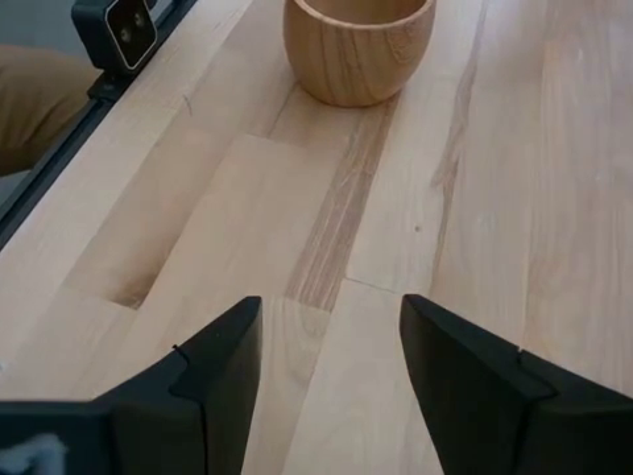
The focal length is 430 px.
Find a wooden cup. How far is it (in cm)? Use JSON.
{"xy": [356, 40], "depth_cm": 23.8}
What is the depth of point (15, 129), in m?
0.586
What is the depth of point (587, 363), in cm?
20.3
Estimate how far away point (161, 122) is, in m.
0.286
